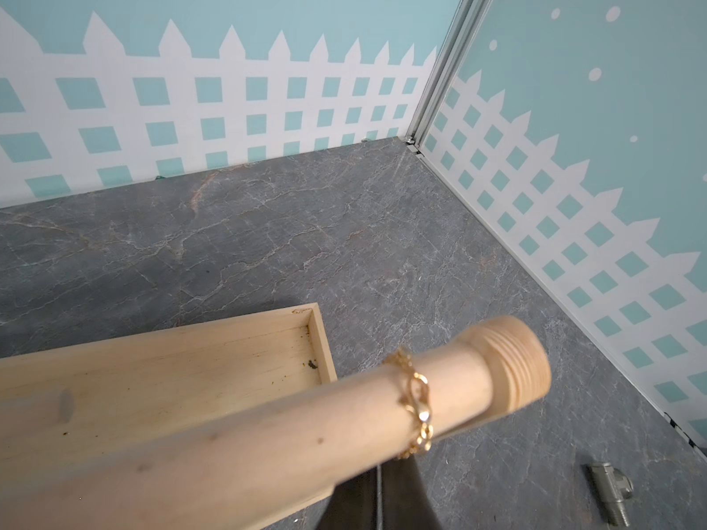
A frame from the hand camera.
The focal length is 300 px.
Question: Depth reading at point <380, 154> (mm)? A rough figure will do. Leave out the unit.
Answer: 565

Question: Depth reading at the round bar located at <267, 449> (mm)? A rough figure will do. Leave out the unit.
Answer: 59

Question: Depth reading at point <355, 238> (mm)? A rough figure will do. Leave out the unit.
Answer: 429

Question: Depth reading at point <407, 455> (mm)? A rough figure will do. Leave out the unit.
Answer: 71

Question: Depth reading at point <574, 217> (mm)? A rough figure will do. Leave out the unit.
Answer: 472

Question: Depth reading at point <703, 378> (mm)? A rough figure will do. Leave out the unit.
Answer: 403

Question: How far from the camera would you say point <138, 391> is (mm)? A rough figure will do. Leave out the unit.
Answer: 263

Question: Let me know the depth of point <588, 322>. Give it in mm. A rough figure will do. Leave out the unit.
Answer: 506

